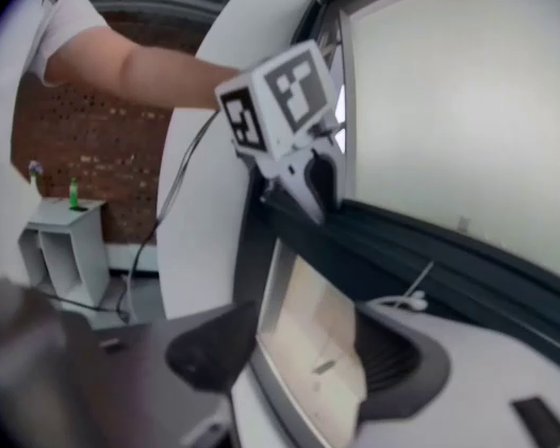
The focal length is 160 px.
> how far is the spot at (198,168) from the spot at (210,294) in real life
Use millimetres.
424 mm
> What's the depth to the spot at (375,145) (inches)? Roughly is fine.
17 in
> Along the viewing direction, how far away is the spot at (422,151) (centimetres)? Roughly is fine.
31 cm
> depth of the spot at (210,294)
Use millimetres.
541 mm
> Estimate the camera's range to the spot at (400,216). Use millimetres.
144 mm
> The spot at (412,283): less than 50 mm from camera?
no
